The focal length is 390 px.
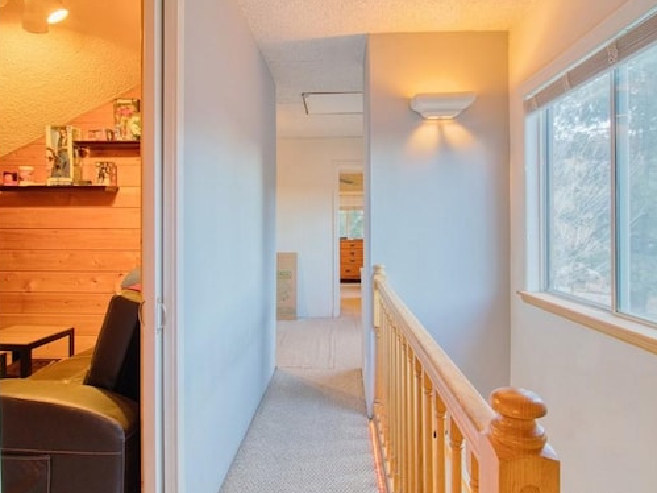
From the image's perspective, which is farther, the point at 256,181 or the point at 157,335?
the point at 256,181

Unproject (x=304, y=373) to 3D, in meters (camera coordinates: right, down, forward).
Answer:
(-0.21, 1.08, 3.37)

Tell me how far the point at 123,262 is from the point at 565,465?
2.97 meters

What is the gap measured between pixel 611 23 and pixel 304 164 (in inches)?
159

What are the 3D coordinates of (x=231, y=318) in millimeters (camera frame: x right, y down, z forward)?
(-508, 371, 2030)

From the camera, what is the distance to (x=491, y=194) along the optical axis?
103 inches

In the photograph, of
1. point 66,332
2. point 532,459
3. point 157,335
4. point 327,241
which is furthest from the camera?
point 327,241

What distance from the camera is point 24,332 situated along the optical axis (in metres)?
2.44

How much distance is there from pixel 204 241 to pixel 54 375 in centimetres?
114

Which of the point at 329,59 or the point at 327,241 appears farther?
the point at 327,241

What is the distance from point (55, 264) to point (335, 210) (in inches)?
132

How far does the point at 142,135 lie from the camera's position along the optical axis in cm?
128

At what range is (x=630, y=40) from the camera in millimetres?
1549

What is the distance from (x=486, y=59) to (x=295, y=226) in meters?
3.32

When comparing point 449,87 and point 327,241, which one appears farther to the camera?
point 327,241

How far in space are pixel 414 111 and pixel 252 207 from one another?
124 cm

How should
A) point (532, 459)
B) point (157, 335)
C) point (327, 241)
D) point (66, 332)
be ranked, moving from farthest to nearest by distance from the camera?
point (327, 241) > point (66, 332) > point (157, 335) > point (532, 459)

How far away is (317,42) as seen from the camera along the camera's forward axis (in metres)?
2.62

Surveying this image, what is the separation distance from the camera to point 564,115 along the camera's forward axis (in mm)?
2190

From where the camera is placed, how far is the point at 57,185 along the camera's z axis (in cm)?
263

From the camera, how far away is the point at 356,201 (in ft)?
31.0

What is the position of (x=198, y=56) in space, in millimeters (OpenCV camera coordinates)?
(-518, -756, 1515)

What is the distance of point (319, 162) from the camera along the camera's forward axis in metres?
5.35
